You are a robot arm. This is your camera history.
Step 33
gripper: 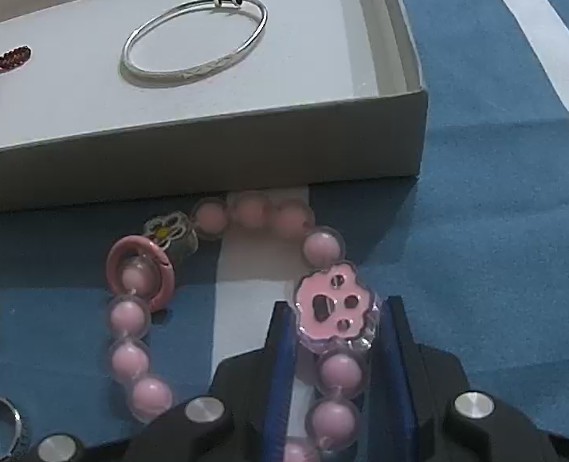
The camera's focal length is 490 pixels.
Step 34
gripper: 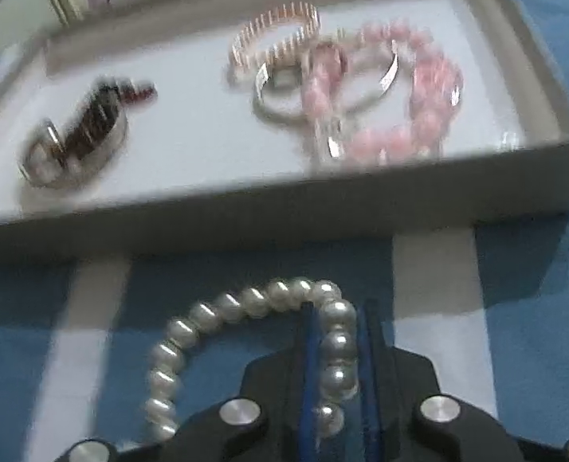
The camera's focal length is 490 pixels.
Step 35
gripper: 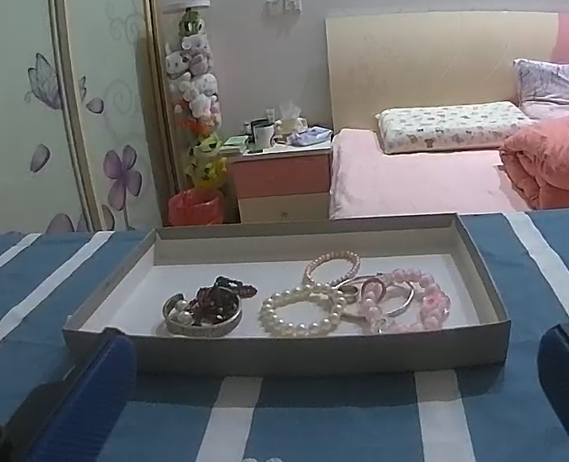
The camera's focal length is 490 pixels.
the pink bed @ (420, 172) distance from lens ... 164.8 cm
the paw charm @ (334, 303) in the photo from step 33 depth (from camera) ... 12.4 cm
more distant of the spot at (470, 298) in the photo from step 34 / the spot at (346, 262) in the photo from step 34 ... The spot at (346, 262) in the photo from step 34
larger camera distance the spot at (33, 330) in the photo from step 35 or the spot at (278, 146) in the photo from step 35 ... The spot at (278, 146) in the photo from step 35
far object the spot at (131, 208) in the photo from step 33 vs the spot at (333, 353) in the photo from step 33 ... The spot at (131, 208) in the photo from step 33
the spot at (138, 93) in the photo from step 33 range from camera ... 20.0 cm
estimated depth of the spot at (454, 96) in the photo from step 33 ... 17.4 cm
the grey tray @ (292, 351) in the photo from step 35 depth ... 31.2 cm
